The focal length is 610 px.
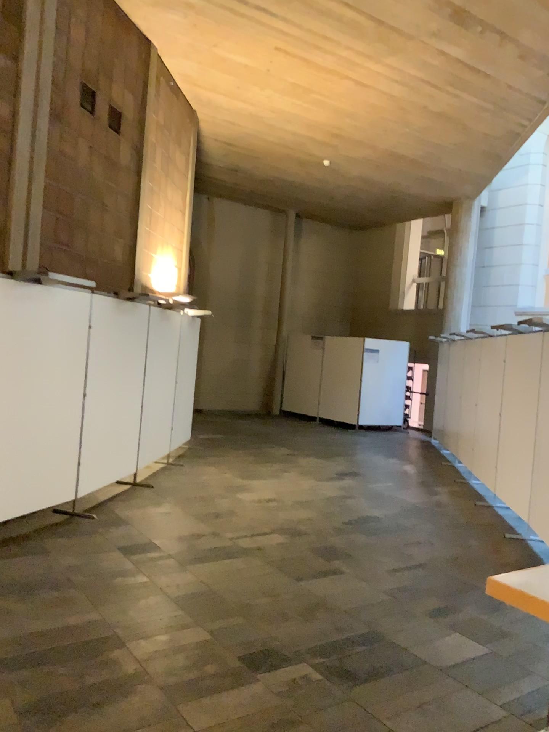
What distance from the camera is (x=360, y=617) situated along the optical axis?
11.8 feet

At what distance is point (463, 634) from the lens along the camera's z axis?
3.47 metres

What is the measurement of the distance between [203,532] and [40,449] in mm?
1445

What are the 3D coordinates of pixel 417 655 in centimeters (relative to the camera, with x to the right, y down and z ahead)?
(76, 157, 322)

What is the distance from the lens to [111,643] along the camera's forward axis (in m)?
3.07

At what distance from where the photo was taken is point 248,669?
2.96m

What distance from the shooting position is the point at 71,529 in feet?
15.3

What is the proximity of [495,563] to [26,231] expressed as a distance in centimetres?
450

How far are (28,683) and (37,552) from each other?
62.1 inches

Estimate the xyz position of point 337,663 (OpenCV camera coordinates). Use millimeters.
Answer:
(324, 1548, 3082)

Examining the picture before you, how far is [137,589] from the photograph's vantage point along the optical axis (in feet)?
12.2

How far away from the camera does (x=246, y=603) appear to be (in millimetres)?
3654

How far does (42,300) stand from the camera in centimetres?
480

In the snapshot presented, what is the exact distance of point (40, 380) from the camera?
4773 mm

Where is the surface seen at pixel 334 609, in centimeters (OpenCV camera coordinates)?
(37, 152, 368)
